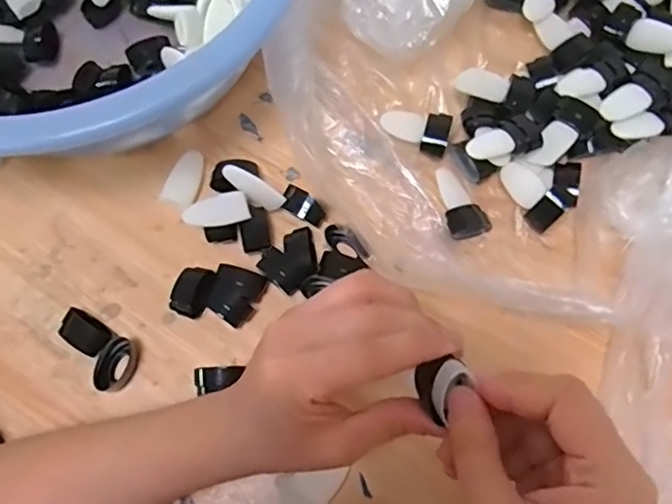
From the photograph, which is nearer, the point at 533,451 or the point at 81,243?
the point at 533,451

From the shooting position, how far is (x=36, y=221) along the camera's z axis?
1.324 feet

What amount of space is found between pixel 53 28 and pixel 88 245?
0.642 feet

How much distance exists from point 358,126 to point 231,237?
119 millimetres

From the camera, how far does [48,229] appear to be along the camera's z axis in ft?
1.313

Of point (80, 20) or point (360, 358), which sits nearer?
point (360, 358)

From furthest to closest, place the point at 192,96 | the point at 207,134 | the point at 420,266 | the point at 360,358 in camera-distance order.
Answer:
the point at 207,134 → the point at 420,266 → the point at 192,96 → the point at 360,358

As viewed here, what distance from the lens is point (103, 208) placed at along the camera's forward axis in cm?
41.0

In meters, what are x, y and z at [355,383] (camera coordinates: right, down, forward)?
(0.008, 0.056, 0.243)

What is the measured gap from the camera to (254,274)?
15.17 inches

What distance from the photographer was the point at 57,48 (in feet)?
1.511

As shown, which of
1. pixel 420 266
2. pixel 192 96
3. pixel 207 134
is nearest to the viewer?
pixel 192 96

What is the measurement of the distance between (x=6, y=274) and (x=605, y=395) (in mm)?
402

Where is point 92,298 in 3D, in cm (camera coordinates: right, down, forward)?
(-16.6, 3.2, 38.9)

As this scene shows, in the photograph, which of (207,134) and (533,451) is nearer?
(533,451)

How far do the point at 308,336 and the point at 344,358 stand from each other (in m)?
0.020

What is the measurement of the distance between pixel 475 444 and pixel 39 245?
32.4 cm

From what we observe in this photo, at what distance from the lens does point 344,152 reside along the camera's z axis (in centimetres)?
40.8

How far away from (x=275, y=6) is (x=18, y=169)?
227 mm

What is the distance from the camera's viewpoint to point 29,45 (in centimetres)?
44.8

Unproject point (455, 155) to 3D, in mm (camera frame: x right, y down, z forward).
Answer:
(87, -70, 417)

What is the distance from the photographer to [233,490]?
0.345 meters

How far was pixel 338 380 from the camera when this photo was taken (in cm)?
24.1
